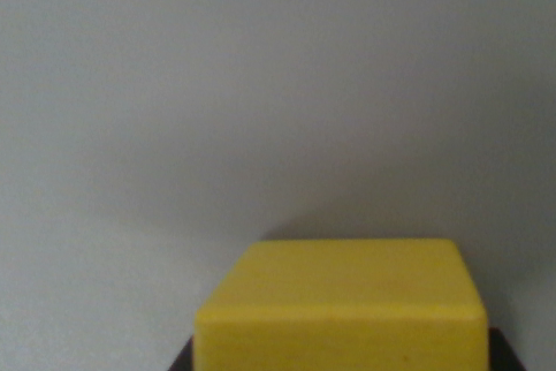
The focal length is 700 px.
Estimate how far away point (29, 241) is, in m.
0.15
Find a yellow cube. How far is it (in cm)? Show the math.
Position in the image: (379, 310)
Edges: (198, 310), (485, 310)
Size in the image = 485 - 198 = 287 px
True size ≈ 4.2 cm
Depth = focal length · true size / size in the image = 700 · 4.2 / 287 = 10.2 cm
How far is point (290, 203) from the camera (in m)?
0.15
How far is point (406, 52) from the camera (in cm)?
14.7
